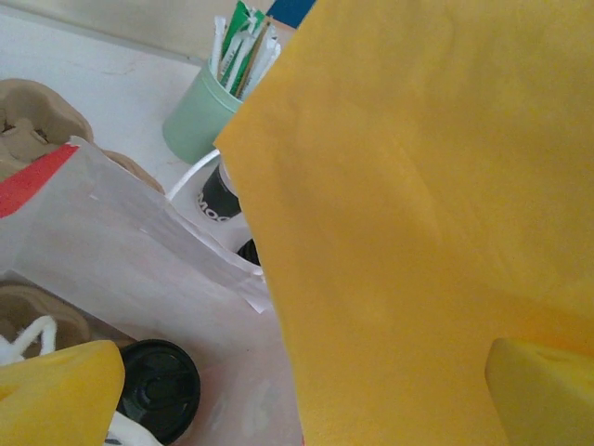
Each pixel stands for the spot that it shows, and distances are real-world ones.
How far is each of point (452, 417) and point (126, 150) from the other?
53.4 centimetres

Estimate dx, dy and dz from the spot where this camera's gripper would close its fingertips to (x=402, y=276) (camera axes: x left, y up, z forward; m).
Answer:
(-0.037, 0.015, 0.040)

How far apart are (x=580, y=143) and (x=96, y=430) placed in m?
0.142

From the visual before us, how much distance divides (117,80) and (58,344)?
41.2cm

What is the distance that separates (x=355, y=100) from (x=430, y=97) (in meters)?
0.031

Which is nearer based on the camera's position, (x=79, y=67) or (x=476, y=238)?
(x=476, y=238)

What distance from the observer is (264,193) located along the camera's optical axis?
17.1 cm

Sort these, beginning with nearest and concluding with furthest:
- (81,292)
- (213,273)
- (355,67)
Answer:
(355,67), (213,273), (81,292)

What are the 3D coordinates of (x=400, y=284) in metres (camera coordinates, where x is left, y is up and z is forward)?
(-0.038, -0.023, 0.133)

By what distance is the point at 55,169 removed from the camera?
0.192 m

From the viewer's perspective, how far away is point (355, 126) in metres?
0.148

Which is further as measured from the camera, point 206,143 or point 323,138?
point 206,143

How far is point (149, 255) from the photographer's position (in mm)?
276

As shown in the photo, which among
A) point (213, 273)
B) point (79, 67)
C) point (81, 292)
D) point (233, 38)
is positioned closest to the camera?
point (213, 273)

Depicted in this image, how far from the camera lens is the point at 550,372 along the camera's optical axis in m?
0.072

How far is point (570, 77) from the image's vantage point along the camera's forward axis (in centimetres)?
9.6

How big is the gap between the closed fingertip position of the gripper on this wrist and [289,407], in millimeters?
181

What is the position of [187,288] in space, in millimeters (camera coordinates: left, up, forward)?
(90, -53, 295)

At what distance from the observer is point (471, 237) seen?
11.8cm

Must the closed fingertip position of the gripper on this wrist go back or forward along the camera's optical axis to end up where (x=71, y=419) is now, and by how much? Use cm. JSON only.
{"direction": "back", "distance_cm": 1.8}

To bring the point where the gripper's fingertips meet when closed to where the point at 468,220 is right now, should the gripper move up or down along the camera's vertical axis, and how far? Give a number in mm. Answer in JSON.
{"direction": "up", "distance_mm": 35}

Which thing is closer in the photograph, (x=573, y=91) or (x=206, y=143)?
(x=573, y=91)

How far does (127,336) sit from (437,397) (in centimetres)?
33.9

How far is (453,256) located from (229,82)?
0.493 m

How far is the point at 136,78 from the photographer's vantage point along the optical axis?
1.977 ft

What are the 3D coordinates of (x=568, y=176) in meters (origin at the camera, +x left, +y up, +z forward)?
(-0.075, 0.013, 0.101)

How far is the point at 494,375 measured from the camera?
91 mm
